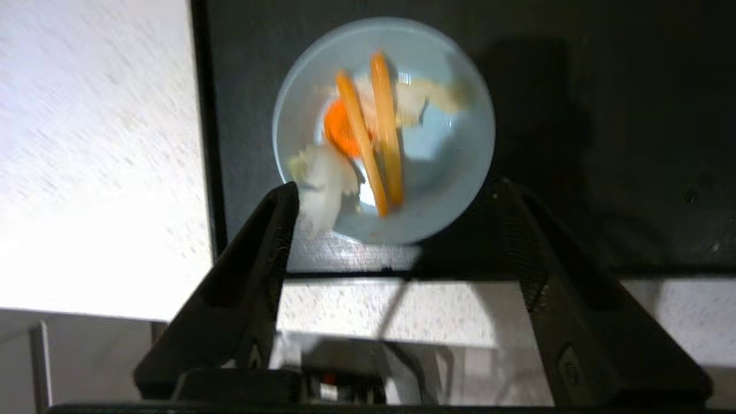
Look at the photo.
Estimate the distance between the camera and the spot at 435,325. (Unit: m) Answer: 0.278 meters
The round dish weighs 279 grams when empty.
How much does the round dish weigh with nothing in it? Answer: The empty dish weighs 279 grams.
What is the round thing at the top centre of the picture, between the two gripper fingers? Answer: A pale bluish-grey bowl or plate
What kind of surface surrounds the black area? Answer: A speckled white countertop
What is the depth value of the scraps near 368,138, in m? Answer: 0.245 meters
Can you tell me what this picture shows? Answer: A gripper reaches towards a pale round dish holding two orange-tan sticks, a round orange piece and some whitish scraps, on a black surface beside a speckled white countertop.
